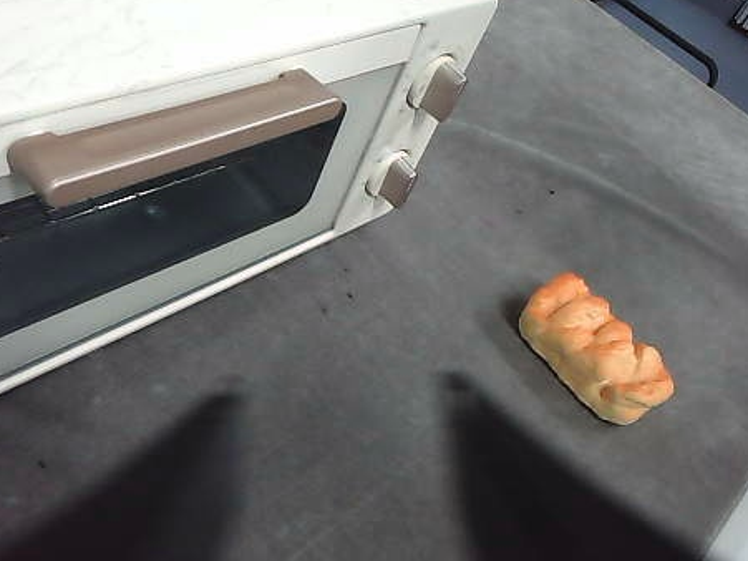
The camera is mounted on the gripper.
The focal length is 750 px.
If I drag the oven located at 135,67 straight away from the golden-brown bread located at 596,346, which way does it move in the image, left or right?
left
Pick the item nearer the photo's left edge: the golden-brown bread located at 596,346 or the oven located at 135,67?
the oven
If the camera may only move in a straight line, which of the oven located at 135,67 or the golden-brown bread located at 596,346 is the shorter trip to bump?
the oven
